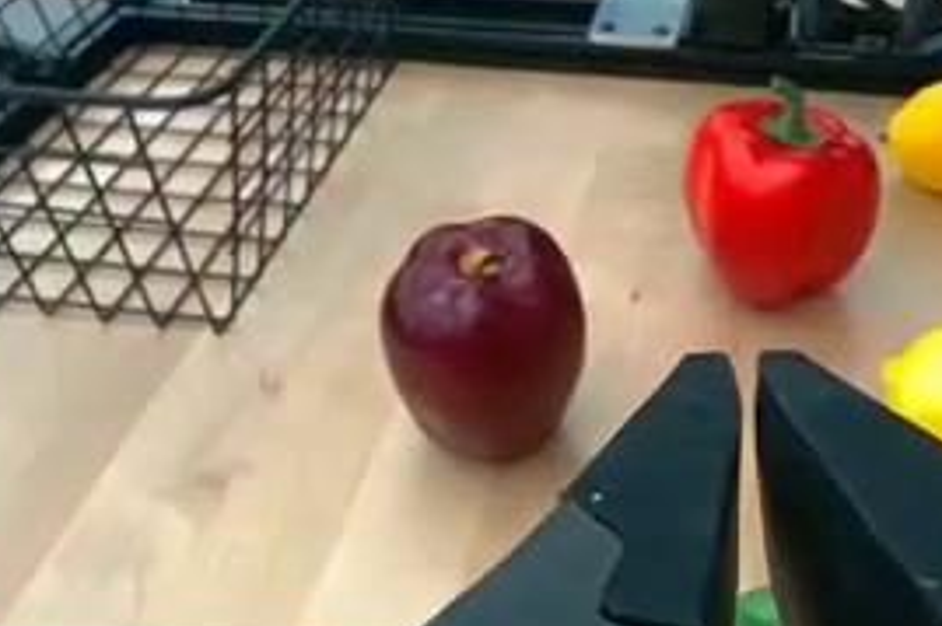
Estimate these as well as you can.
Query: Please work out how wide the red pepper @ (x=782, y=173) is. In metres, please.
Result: 0.077 metres
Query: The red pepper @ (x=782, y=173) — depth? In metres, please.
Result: 0.438 metres
